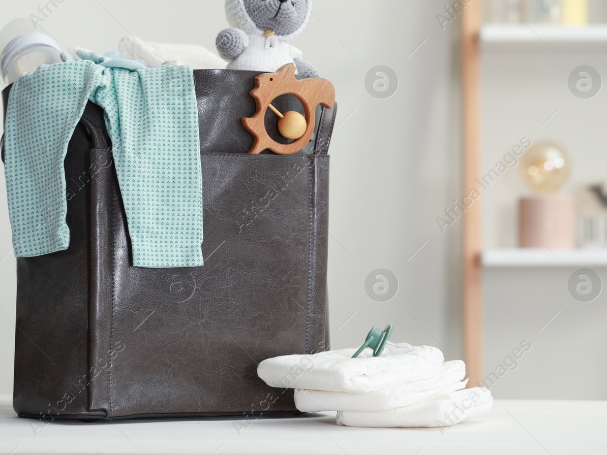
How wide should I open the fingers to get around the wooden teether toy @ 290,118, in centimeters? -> Around 8.7 cm across.
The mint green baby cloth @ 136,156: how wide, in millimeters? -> Around 186 mm across.
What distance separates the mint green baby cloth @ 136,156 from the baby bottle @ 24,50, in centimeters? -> It's about 17.3 cm.
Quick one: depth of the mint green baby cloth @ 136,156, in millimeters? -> Looks like 929 mm.
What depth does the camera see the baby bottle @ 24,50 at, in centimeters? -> About 101.0 cm from the camera.
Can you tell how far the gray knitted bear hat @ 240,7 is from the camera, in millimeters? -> The depth is 1060 mm.
